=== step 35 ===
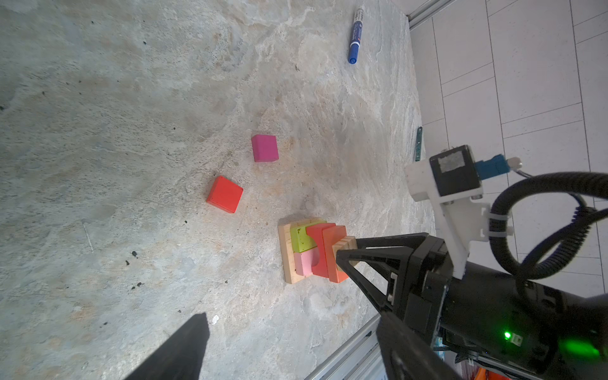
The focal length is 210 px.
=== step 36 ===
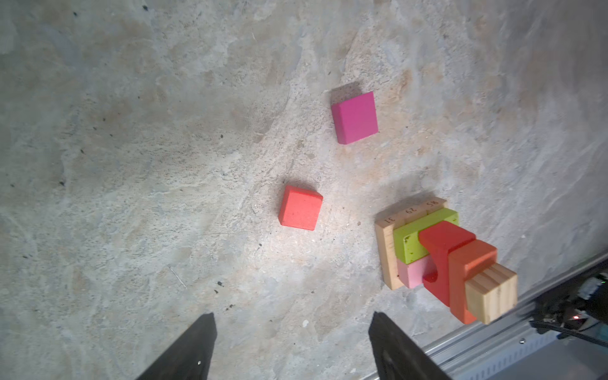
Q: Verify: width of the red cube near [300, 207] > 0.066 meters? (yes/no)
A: no
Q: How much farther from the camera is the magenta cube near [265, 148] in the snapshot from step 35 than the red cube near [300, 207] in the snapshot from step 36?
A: 0.097 meters
